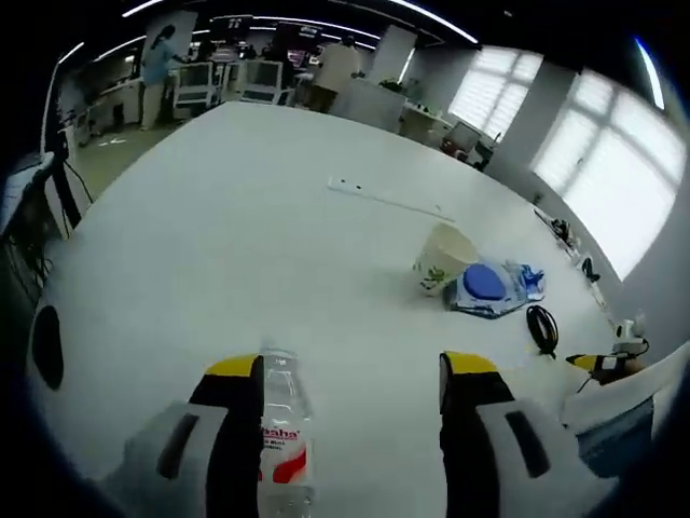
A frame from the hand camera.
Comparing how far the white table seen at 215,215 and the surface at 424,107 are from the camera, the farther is the surface at 424,107.
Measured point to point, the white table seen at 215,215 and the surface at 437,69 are 601cm apart.
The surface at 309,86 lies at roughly 213cm from the camera.
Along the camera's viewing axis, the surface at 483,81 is 252cm out.
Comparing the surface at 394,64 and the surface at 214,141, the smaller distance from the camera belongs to the surface at 214,141.
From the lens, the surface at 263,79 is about 169cm away.
